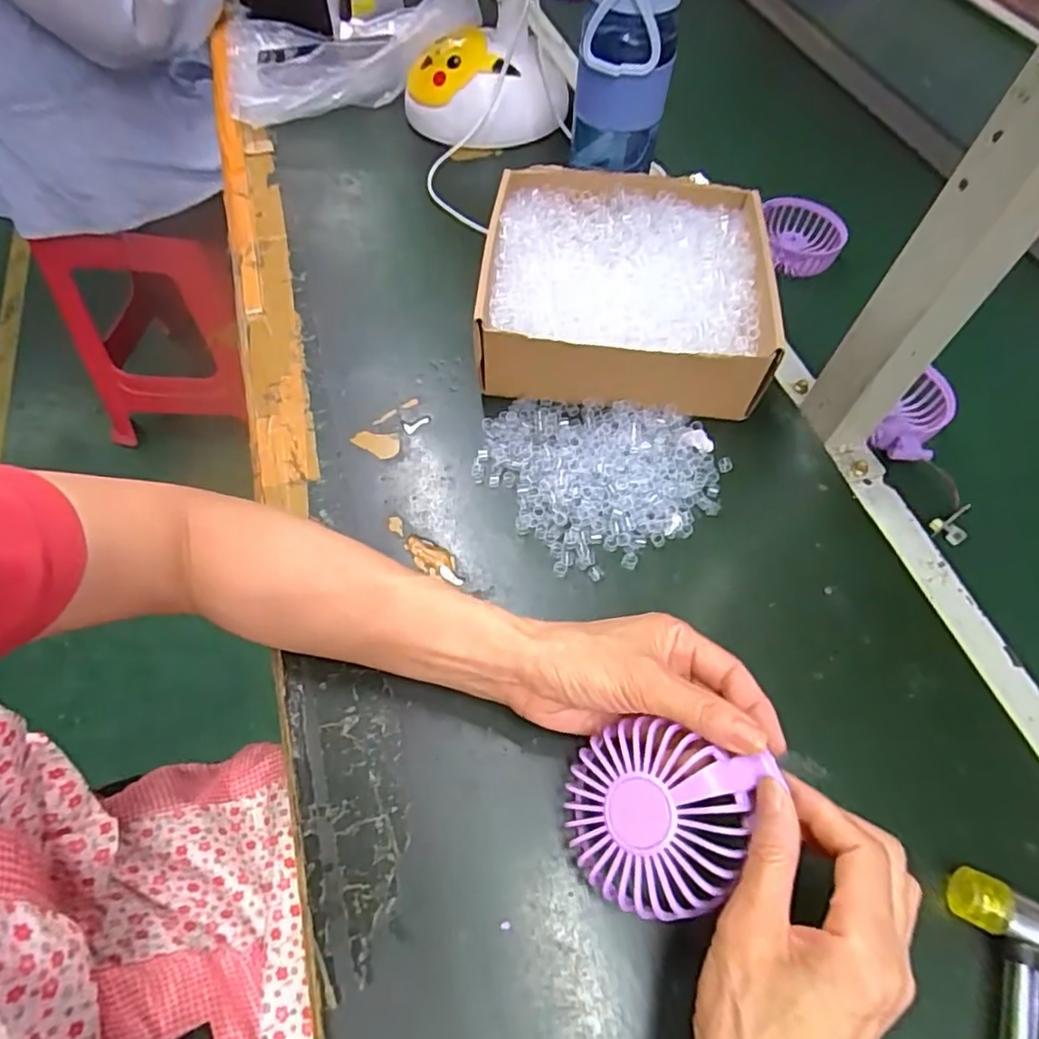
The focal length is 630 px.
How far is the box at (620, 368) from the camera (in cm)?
50.4
